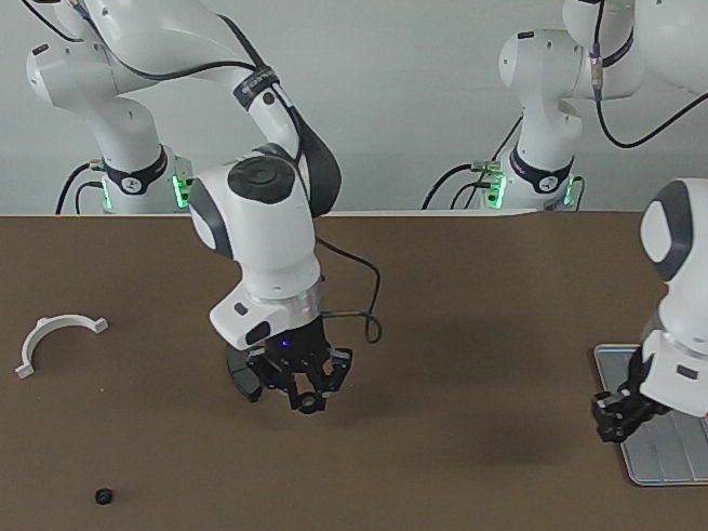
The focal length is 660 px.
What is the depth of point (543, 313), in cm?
111.3
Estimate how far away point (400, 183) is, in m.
2.024
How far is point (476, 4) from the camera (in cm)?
157.8
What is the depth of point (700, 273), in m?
1.171
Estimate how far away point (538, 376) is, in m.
1.041
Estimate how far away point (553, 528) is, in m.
0.897
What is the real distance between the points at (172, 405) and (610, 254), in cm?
79.8
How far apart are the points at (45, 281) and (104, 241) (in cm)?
12.5
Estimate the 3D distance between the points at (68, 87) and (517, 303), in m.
0.823
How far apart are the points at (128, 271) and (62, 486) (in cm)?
39.7
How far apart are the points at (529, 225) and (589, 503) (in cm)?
54.0
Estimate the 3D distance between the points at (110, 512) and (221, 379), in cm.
24.9
